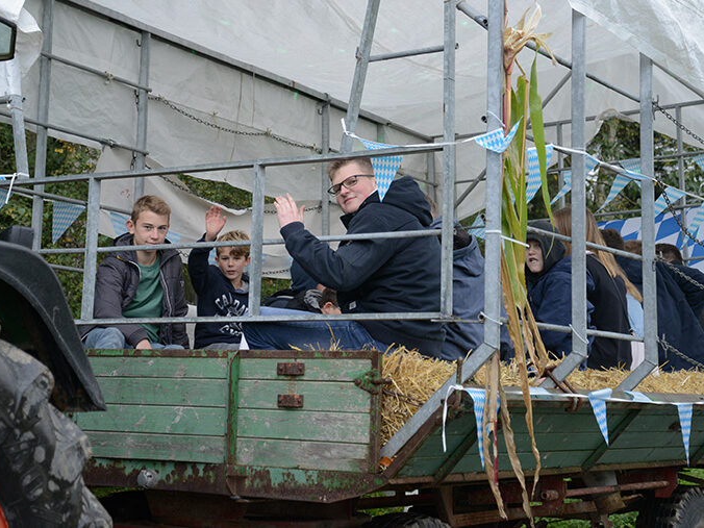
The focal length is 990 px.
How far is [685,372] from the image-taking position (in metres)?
6.25

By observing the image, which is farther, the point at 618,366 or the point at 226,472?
the point at 618,366

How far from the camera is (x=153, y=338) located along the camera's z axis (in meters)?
5.87

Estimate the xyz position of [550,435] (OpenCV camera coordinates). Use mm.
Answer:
(931, 807, 4692)

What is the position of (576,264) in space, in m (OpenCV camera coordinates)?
(1.08, 0.00, 4.84)

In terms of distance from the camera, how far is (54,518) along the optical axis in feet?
7.40

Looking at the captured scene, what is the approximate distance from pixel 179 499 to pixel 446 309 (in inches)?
55.7

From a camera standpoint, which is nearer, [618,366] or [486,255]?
[486,255]

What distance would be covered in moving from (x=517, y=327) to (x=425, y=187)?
680cm

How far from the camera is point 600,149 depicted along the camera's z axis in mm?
17820

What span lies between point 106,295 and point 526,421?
8.47ft

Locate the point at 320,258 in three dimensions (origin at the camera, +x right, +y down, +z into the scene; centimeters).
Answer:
(-14, -2, 441)

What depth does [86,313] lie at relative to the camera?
478 centimetres

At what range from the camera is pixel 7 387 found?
87.0 inches

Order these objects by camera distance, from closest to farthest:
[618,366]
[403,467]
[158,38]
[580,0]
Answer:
[403,467] < [580,0] < [618,366] < [158,38]

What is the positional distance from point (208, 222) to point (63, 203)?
1.63m

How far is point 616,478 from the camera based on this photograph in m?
5.95

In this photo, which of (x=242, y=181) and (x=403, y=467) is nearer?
(x=403, y=467)

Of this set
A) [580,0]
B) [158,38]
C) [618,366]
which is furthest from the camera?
[158,38]

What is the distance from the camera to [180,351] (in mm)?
4068

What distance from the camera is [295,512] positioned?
4198mm

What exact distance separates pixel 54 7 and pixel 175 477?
14.6 ft

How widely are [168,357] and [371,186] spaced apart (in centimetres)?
156
